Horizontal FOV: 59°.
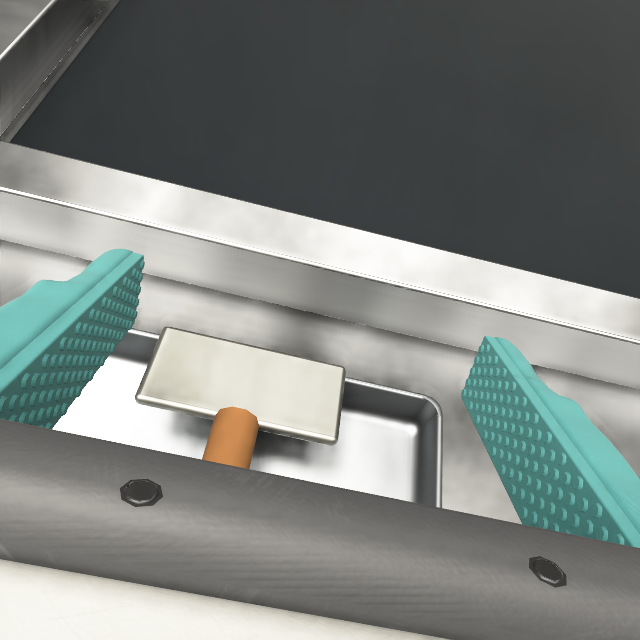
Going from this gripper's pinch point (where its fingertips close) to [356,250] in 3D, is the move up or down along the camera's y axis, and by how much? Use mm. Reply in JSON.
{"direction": "up", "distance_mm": 35}

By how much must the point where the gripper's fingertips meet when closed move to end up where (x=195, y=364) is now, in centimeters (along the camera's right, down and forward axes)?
(-4.4, 1.4, 2.9)

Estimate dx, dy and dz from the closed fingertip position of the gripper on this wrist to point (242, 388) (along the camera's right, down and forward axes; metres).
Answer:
(-0.026, 0.023, 0.027)

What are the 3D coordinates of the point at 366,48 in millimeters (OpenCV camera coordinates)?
(34, -199, 418)

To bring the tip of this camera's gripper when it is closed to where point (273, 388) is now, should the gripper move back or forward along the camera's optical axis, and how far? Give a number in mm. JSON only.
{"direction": "forward", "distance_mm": 29}

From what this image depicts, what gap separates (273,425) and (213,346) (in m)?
0.04

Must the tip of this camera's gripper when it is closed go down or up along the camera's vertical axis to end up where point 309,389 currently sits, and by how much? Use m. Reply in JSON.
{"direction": "down", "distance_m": 0.024}

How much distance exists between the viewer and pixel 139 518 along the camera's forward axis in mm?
62

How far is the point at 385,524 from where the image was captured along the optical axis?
7.1 centimetres

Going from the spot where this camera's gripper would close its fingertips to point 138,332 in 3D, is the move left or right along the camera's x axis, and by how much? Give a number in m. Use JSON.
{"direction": "left", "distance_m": 0.069}

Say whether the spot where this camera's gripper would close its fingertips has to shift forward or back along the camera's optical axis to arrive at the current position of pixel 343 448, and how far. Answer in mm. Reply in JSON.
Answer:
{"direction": "forward", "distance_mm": 51}

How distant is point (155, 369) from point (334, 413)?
68mm

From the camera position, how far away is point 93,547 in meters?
0.06

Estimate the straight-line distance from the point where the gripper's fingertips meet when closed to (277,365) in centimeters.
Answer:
4.2

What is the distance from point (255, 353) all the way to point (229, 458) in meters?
0.05

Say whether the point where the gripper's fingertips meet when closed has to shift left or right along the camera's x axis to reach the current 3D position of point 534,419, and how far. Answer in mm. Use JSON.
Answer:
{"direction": "right", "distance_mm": 56}

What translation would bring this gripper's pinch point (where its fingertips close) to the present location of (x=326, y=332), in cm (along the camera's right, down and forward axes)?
(0.6, 0.3, 8.7)

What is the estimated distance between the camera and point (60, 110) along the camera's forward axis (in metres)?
0.32

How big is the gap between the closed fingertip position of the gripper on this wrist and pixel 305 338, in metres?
0.08

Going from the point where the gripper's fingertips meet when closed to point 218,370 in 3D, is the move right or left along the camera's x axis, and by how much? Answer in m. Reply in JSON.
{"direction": "left", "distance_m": 0.035}
